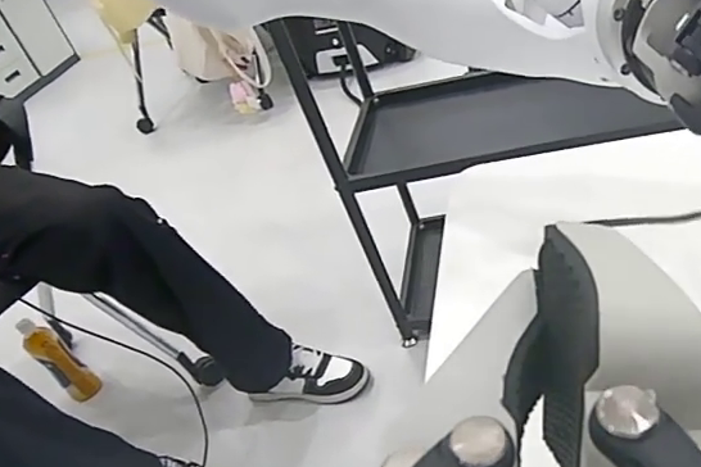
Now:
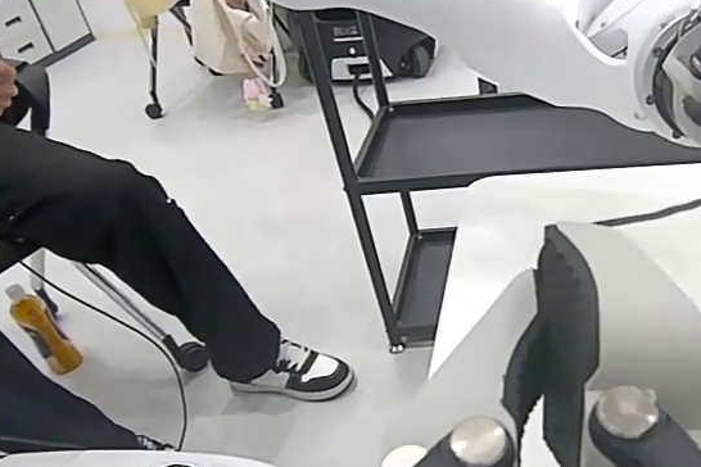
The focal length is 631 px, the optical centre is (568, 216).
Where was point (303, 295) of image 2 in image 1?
[311, 298]
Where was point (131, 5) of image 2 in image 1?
[108, 21]
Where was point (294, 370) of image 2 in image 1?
[309, 375]
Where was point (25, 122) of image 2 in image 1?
[9, 157]
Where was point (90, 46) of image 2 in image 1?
[76, 67]
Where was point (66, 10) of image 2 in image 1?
[47, 33]
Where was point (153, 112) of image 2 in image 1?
[145, 126]
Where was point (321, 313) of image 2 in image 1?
[331, 315]
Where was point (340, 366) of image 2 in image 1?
[355, 366]
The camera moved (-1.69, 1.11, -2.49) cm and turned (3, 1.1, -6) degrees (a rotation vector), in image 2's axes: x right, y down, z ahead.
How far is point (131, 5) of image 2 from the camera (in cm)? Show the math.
Same point in image 1: (108, 21)
Lens distortion: too large to triangulate
Depth by eye ≈ 150.4 cm
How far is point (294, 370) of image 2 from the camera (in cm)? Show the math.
Same point in image 1: (309, 375)
Lens distortion: small
Without the rotation = (309, 375) rotated by (-3, -1.1, 6) degrees = (274, 383)
Shift in x = 274 − 294 = -20 px
Pixels from centre = 274 − 568 = -294 px
Depth = (focal length × move right − pixels from centre × move ahead) ÷ shift = (631 × (-1.69) − (-294) × (-2.49)) ÷ (-20) = (-1066.39 − 732.06) ÷ (-20) = -1798.45 ÷ (-20) = 89.9 cm
